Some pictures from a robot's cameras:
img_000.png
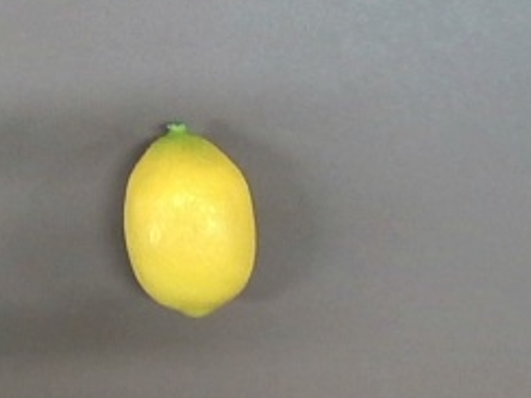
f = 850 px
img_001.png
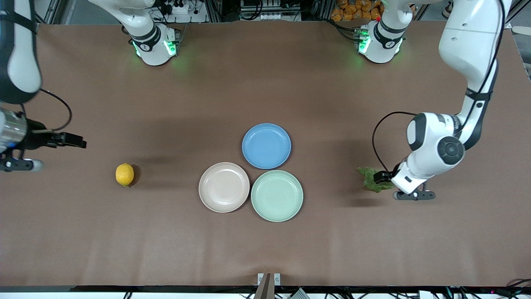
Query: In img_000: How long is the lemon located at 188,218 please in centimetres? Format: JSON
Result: {"answer_cm": 8.8}
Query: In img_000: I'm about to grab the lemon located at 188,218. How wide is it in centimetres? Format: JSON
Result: {"answer_cm": 6.2}
